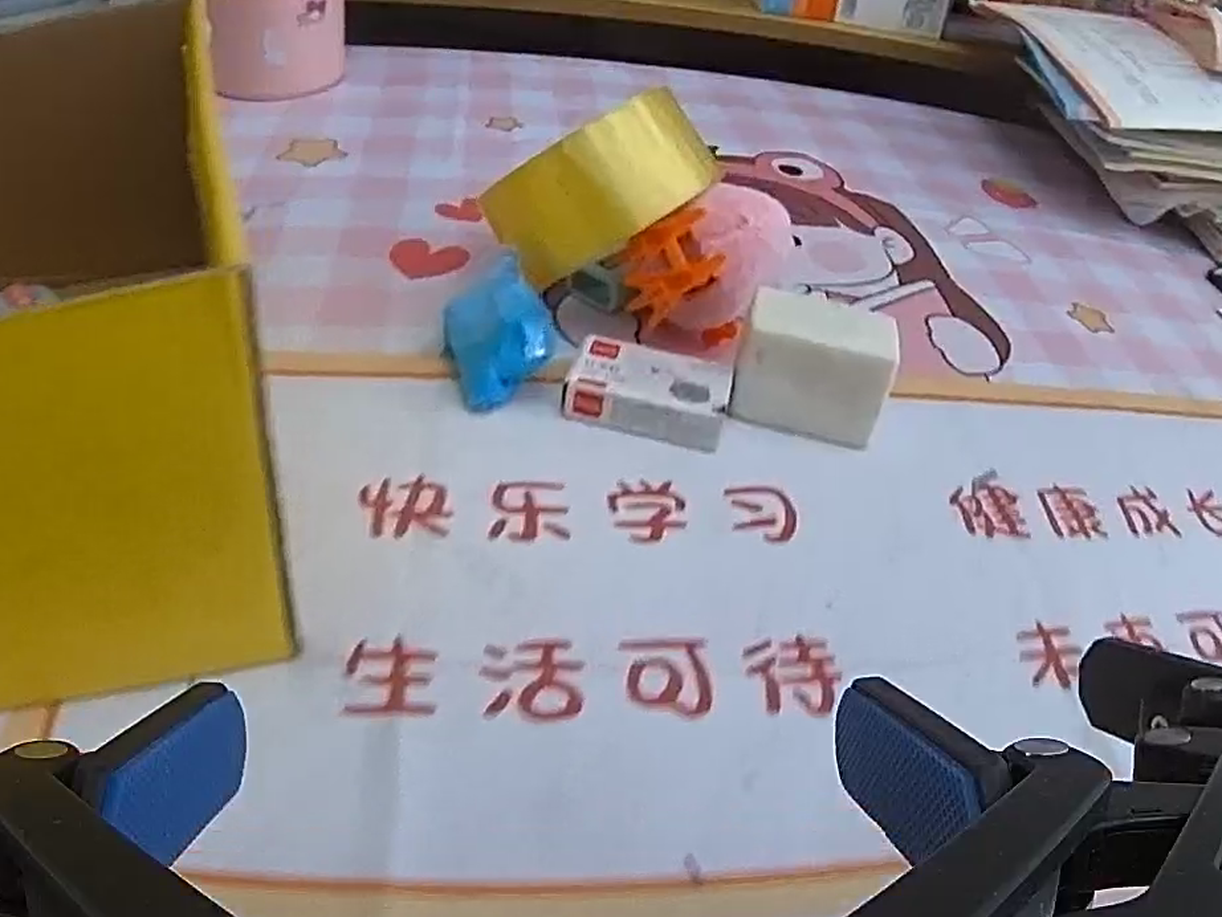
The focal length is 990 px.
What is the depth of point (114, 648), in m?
0.225
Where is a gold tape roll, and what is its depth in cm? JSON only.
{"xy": [602, 183], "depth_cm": 33.5}
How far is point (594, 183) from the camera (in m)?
0.335
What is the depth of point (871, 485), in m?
0.326
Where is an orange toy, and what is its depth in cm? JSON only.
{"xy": [675, 269], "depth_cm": 33.9}
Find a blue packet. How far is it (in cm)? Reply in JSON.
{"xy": [496, 335], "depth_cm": 32.7}
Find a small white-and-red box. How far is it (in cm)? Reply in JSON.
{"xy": [648, 395], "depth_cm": 32.6}
